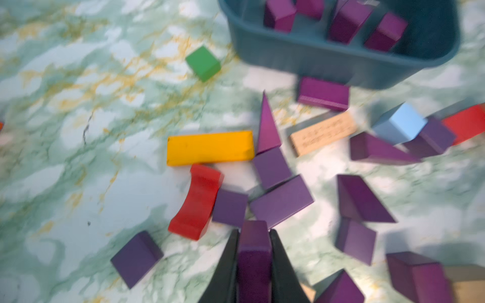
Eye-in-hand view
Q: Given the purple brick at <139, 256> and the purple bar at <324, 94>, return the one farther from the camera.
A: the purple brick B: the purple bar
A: B: the purple bar
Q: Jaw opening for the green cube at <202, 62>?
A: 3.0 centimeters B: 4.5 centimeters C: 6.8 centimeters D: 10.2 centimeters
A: A: 3.0 centimeters
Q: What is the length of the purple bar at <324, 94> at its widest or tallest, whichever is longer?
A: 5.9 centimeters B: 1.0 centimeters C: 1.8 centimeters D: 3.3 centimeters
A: A: 5.9 centimeters
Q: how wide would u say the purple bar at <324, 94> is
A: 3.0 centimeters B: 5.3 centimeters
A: A: 3.0 centimeters
